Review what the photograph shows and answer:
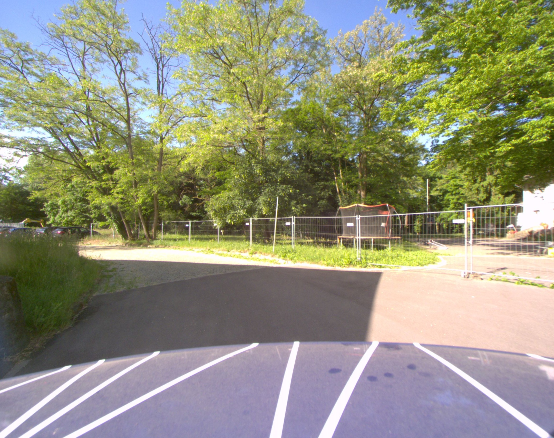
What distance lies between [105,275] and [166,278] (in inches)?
104

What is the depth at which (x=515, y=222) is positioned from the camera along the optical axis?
3132 centimetres

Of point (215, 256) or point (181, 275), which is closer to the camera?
point (181, 275)

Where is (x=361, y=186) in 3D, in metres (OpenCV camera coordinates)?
(7.95, -2.96, 20.99)

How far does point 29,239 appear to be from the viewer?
7.80 metres

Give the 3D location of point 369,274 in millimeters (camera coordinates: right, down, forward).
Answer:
(3334, 1967, 7961)

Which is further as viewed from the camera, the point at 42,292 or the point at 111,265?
the point at 111,265

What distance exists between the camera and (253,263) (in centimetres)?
1082

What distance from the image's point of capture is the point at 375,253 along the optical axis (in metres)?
12.4

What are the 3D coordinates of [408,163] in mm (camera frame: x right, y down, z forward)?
(14382, -5977, 24367)

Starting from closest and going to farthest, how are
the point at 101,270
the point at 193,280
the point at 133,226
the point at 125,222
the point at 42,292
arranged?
the point at 42,292 → the point at 193,280 → the point at 101,270 → the point at 125,222 → the point at 133,226

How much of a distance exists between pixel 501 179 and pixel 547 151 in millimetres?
2343

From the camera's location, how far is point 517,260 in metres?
10.1

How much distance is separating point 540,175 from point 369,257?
10340 millimetres

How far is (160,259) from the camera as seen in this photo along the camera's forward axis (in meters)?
12.5

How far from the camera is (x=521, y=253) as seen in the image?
1356 centimetres

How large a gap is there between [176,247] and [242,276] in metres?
12.3

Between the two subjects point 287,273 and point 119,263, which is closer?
point 287,273

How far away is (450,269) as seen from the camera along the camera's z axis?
8.56 m

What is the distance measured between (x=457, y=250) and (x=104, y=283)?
68.9ft

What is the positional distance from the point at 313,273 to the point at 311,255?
184 cm

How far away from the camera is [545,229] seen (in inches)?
942

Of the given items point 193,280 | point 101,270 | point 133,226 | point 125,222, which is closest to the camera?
point 193,280
